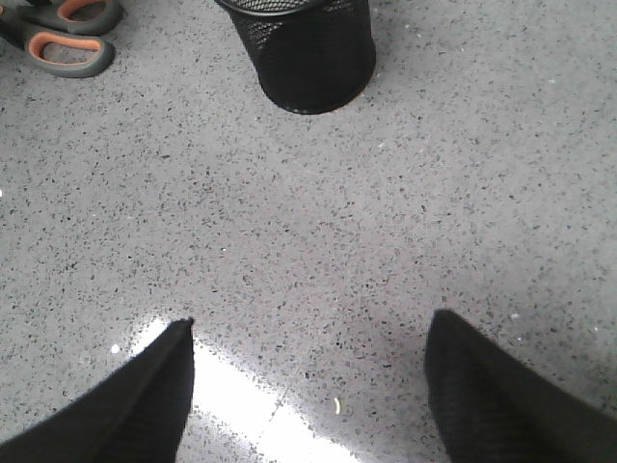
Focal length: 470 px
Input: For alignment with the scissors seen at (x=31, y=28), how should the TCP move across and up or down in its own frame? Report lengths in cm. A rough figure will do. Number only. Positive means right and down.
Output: (-22, -8)
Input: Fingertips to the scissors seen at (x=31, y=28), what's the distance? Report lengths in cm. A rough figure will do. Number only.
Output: 39
